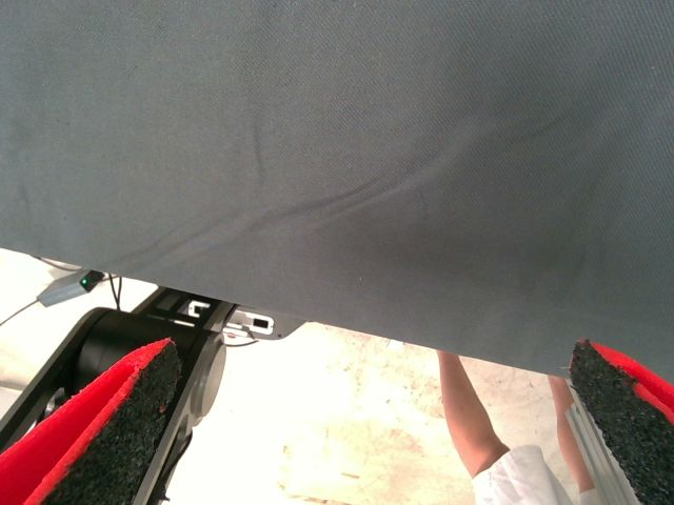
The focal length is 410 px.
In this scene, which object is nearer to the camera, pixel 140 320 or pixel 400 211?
pixel 400 211

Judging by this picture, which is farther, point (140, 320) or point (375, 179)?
point (140, 320)

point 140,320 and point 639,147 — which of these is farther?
point 140,320

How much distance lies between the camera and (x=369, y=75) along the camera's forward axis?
6.21 inches

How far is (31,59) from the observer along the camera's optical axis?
0.165 m

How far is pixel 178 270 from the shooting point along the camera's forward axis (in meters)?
0.221

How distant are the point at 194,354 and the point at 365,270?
161mm

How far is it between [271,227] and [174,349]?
0.114 meters

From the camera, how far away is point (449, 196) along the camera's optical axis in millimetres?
183

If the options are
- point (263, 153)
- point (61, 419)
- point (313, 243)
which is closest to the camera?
point (61, 419)

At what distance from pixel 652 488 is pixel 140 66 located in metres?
0.203

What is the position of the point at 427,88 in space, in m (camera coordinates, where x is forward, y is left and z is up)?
(0.158, -0.034, 0.067)

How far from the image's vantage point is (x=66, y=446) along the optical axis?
0.207ft

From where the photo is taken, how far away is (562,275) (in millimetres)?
201

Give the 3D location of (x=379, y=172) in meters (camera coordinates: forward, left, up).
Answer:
(0.180, -0.018, 0.039)

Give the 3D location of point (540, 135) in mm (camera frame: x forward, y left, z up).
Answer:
(164, -82, 51)

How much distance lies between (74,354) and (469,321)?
355 millimetres

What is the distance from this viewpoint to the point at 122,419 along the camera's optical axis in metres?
0.072

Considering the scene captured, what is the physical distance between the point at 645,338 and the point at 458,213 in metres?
0.134

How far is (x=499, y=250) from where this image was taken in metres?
0.197

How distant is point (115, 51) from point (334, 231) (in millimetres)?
118

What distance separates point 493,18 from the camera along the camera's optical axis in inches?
5.63

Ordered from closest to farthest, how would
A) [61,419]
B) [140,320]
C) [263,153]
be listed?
[61,419]
[263,153]
[140,320]
